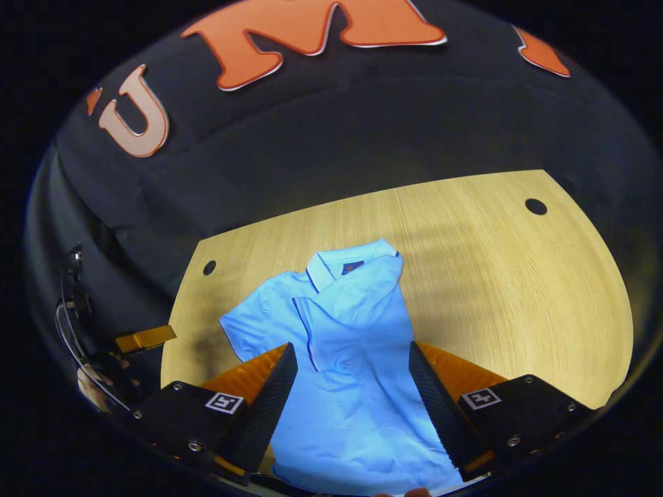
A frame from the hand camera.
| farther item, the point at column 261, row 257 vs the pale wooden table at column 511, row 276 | the point at column 261, row 257 |
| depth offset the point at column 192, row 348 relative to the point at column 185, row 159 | 6.3 centimetres |
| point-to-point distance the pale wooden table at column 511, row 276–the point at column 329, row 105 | 42.8 centimetres |
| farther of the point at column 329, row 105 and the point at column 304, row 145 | the point at column 304, row 145 |
